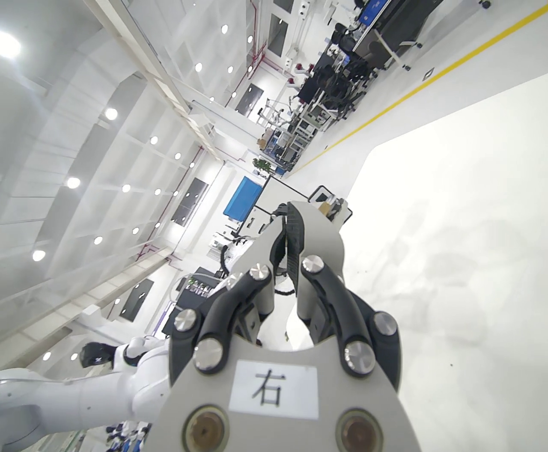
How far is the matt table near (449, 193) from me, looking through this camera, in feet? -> 1.0 feet
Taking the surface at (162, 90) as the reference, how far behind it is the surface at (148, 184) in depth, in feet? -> 3.5 feet
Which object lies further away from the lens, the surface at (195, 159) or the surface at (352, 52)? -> the surface at (195, 159)
